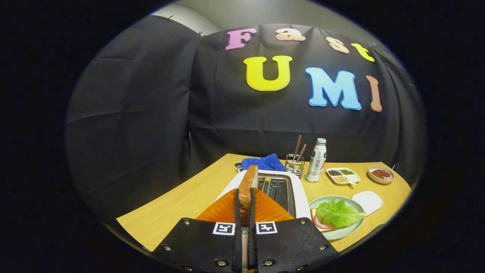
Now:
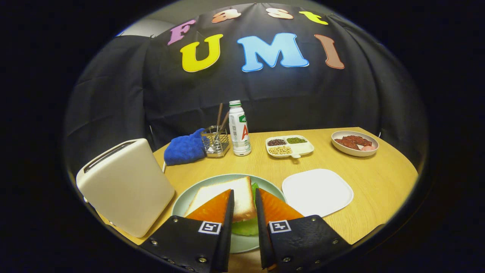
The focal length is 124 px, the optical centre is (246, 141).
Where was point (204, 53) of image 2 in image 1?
[272, 73]
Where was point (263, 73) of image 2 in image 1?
[325, 109]
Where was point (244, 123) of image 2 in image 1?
[324, 158]
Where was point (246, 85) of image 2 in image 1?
[310, 118]
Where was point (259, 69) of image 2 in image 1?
[323, 105]
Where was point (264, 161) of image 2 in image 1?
[332, 187]
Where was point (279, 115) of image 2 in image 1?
[331, 148]
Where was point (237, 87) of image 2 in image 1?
[302, 117]
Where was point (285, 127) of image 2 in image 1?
[332, 159]
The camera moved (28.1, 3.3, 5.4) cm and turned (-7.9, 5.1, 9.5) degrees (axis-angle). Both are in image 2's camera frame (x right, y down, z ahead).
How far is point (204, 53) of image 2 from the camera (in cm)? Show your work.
In image 1: (272, 73)
Lens distortion: too large to triangulate
Estimated depth ≈ 53.2 cm
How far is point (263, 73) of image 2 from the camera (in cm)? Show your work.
In image 1: (325, 109)
Lens distortion: too large to triangulate
Estimated depth ≈ 53.7 cm
